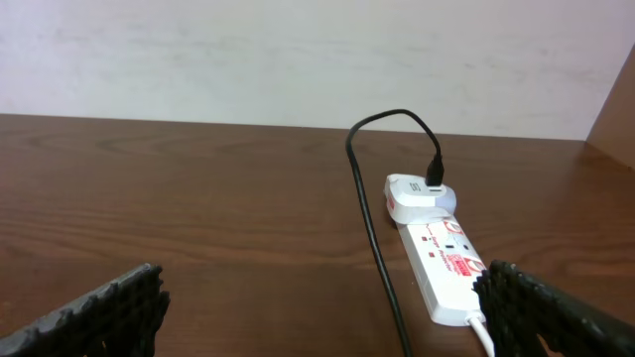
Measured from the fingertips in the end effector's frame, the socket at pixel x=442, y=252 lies 0.121 metres right, 0.123 metres down and 0.180 metres forward.
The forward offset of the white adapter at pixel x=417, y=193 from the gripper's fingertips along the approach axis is 0.231 metres.
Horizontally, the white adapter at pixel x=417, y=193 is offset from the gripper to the right.
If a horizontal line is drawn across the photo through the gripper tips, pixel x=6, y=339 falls below it.
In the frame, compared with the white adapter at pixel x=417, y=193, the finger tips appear lower.
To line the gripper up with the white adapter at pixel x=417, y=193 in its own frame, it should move 0.107 metres right and 0.086 metres down.
